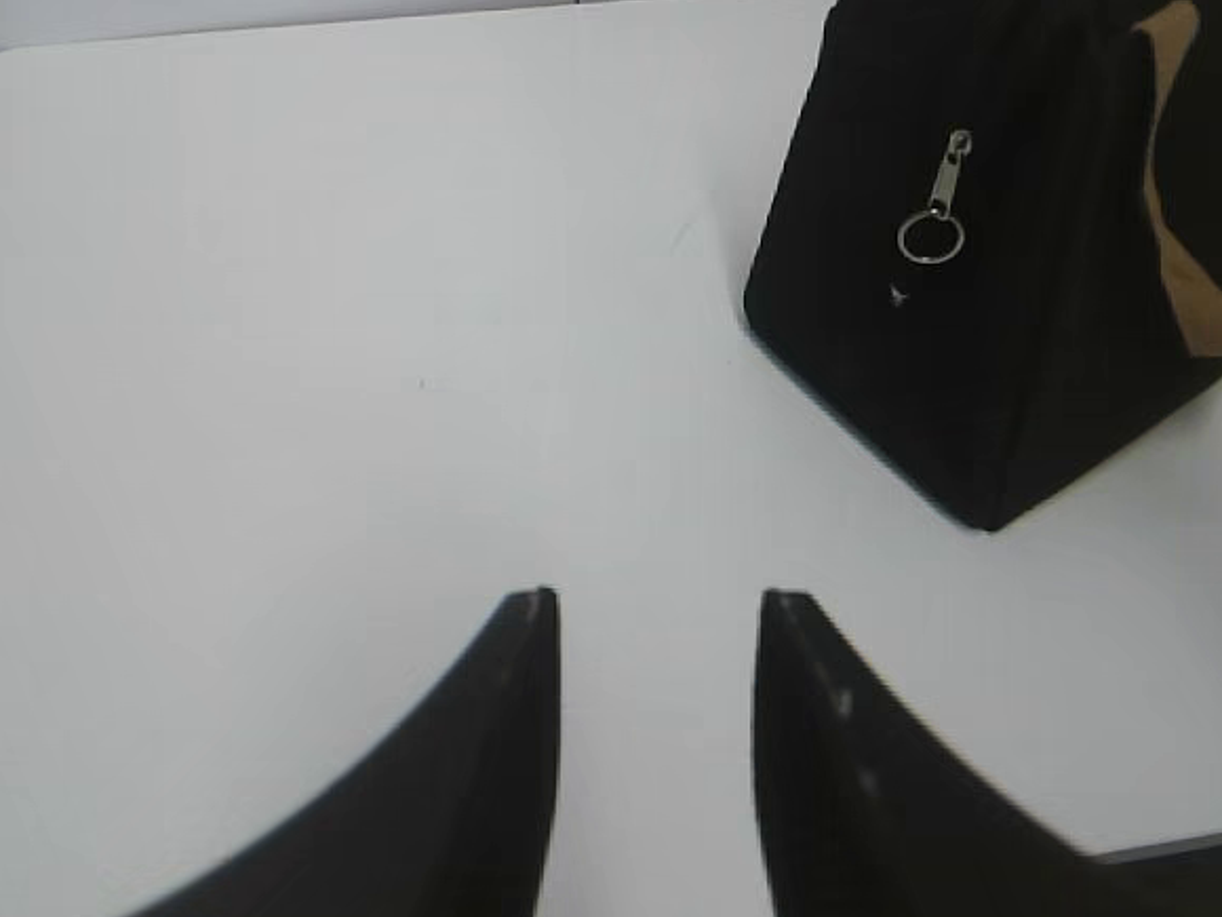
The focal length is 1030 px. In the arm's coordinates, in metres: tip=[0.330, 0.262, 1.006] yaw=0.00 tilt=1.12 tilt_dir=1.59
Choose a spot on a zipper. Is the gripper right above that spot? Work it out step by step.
Zipper: at (940, 199)
Going straight down, the gripper lands: below the image
Gap right in the image ~ 0.105 m
Gap up in the image ~ 0.258 m
Image right, in the arm's axes = (cos(yaw), sin(yaw)) = (cos(0.00), sin(0.00)) = (1.000, 0.000)
Image up, in the arm's axes = (-sin(yaw), cos(yaw)) = (0.000, 1.000)
Move = gap right * image right + gap up * image up = 0.105 * (1.000, 0.000) + 0.258 * (0.000, 1.000) = (0.105, 0.258) m
Target = tip + move = (0.330, 0.262) + (0.105, 0.258) = (0.435, 0.520) m
Distance to move = sqrt(0.105**2 + 0.258**2) = 0.279 m
Lined up (within 0.02 m)? 0.279 >= 0.02, so no
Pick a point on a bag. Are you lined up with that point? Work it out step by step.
Bag: at (1018, 256)
Going straight down, the gripper lands: below the image
Gap right in the image ~ 0.128 m
Gap up in the image ~ 0.230 m
Image right, in the arm's axes = (cos(yaw), sin(yaw)) = (cos(0.00), sin(0.00)) = (1.000, 0.000)
Image up, in the arm's axes = (-sin(yaw), cos(yaw)) = (0.000, 1.000)
Move = gap right * image right + gap up * image up = 0.128 * (1.000, 0.000) + 0.230 * (0.000, 1.000) = (0.128, 0.230) m
Target = tip + move = (0.330, 0.262) + (0.128, 0.230) = (0.458, 0.492) m
Distance to move = sqrt(0.128**2 + 0.230**2) = 0.263 m
Lined up (within 0.02 m)? 0.263 >= 0.02, so no
